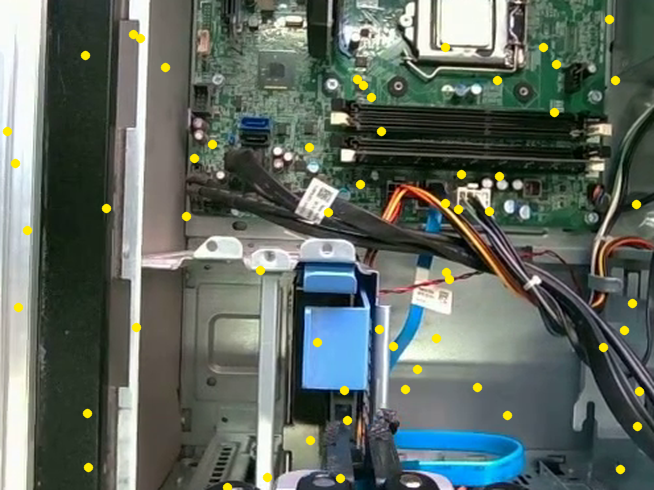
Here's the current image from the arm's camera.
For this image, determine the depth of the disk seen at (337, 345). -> 0.17 m
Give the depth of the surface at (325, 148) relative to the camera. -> 0.30 m
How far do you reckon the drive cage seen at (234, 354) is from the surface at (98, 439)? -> 0.17 m
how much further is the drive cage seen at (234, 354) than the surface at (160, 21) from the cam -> 0.08 m
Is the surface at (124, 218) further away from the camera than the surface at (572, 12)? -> No
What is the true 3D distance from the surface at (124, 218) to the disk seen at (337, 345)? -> 0.08 m
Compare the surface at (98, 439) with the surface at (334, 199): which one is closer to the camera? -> The surface at (98, 439)
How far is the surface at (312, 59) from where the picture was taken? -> 0.30 m
